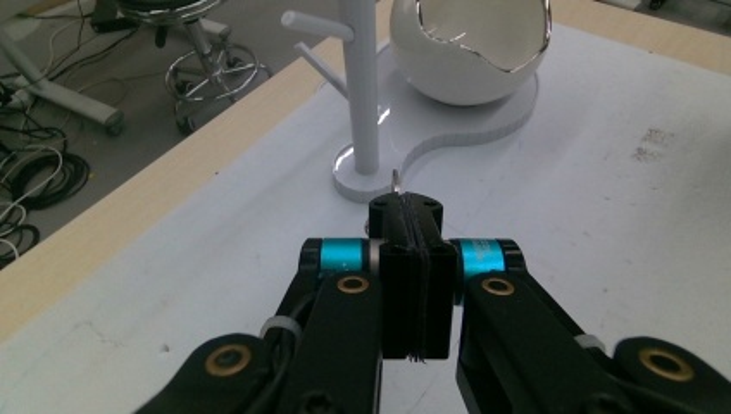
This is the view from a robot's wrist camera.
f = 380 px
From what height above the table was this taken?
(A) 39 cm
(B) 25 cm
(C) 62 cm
(B)
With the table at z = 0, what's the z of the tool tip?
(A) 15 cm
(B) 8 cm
(A)
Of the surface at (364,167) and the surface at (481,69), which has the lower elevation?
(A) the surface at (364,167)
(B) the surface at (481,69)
(A)
